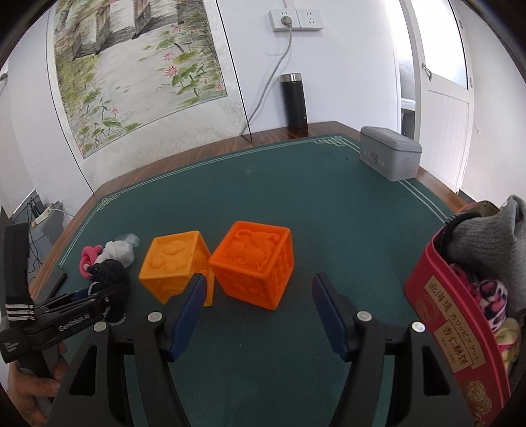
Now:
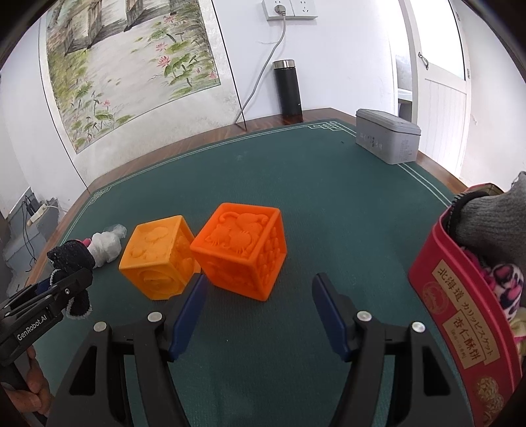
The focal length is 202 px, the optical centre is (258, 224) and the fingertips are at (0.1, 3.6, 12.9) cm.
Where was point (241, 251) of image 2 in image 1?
[256, 266]
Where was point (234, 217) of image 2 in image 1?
[248, 234]
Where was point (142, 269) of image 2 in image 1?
[162, 279]
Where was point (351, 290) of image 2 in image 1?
[351, 296]
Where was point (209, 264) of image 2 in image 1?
[225, 277]
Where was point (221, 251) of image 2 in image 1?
[237, 265]
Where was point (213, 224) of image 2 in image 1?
[229, 240]
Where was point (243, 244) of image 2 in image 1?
[258, 260]
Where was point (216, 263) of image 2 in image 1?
[232, 276]
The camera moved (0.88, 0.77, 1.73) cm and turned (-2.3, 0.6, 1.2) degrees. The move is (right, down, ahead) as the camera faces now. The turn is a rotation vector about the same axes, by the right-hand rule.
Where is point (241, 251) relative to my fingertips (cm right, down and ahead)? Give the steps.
Same point in image 1: (256, 266)
Lens distortion: small
Without the rotation = (256, 266) rotated by (2.3, -0.6, -1.2) degrees = (255, 258)
Shift in x = 255 - 241 = 14 px
Pixels from centre = 255 - 258 = -3 px
Depth = (focal length * move right - pixels from centre * move ahead) / shift = (202 * 0.88 - (-3) * 1.73) / 14 = (177.76 - (-5.19)) / 14 = 182.95 / 14 = 13.1 cm
Right of the camera = (x - centre x) * depth / focal length = (241 - 258) * 13.1 / 202 = -1.1 cm
Down from the camera = (y - centre y) * depth / focal length = (251 - 224) * 13.1 / 202 = 1.8 cm
From the fingertips = (right, down, depth) - fingertips = (-1.1, 1.8, 13.1) - (0.1, 3.6, 12.9) = (-1.2, -1.8, 0.2) cm
Would the fingertips close on that exact spot? maybe
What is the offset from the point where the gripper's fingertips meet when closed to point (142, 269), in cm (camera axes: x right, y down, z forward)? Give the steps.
Same point in image 1: (162, 279)
Lens distortion: too large to triangulate
Estimated depth ≈ 13.7 cm
Right of the camera ≈ -9.1 cm
Down from the camera ≈ 3.5 cm
From the fingertips = (right, down, depth) - fingertips = (-9.1, 3.5, 13.7) - (0.1, 3.6, 12.9) = (-9.2, -0.1, 0.8) cm
Would the fingertips close on that exact spot? no
